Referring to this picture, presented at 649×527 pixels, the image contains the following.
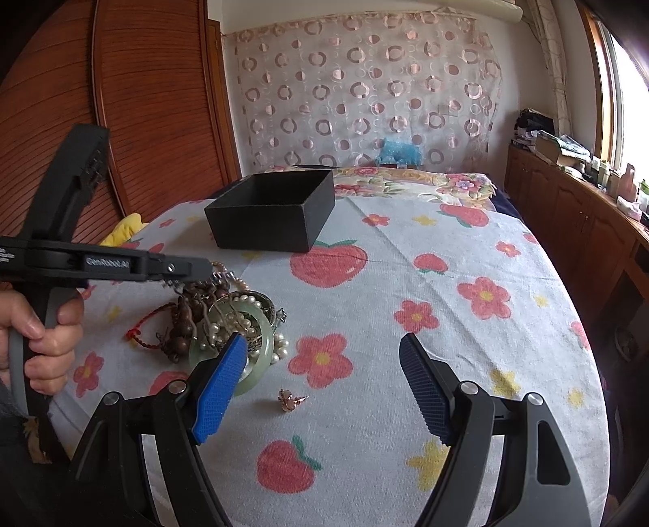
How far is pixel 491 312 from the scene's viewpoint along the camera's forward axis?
0.18 m

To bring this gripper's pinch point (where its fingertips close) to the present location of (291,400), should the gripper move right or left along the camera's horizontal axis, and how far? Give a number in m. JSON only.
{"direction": "left", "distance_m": 0.020}

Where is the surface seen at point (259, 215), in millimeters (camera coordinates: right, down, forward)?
(-67, -61, 251)

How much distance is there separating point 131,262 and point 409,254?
243 millimetres

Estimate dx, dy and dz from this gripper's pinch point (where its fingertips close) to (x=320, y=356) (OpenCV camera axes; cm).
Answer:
(-0.3, 2.2, 3.9)

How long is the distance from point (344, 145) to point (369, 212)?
1.90 metres

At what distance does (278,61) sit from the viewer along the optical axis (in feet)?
5.06

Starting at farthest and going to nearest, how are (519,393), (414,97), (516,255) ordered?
(414,97) > (516,255) > (519,393)

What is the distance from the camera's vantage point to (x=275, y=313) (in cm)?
19.7

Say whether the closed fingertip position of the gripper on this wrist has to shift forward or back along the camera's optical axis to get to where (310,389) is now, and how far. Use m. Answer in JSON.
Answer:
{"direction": "forward", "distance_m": 0.019}

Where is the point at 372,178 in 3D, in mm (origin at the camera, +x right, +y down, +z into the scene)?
(263, -511, 1266)

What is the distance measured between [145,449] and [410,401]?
18.4 cm

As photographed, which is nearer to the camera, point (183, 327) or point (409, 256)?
point (183, 327)

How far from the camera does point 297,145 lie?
203.4 cm

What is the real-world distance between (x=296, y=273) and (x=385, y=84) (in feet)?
6.71

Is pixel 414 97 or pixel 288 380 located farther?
pixel 414 97

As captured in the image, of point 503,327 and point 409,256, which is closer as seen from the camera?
point 503,327

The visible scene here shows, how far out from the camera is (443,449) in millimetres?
104

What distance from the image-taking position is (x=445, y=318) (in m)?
0.18

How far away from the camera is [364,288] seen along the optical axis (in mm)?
218

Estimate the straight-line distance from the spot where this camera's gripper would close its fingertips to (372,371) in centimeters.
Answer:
4.9

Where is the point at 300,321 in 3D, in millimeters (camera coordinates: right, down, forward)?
(-18, 38, 196)

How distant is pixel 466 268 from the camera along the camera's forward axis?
0.22m

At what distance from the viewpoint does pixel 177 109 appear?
0.85m

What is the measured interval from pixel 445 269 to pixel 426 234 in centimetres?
6.7

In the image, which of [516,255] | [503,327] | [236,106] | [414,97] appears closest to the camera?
[503,327]

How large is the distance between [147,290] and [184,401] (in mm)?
252
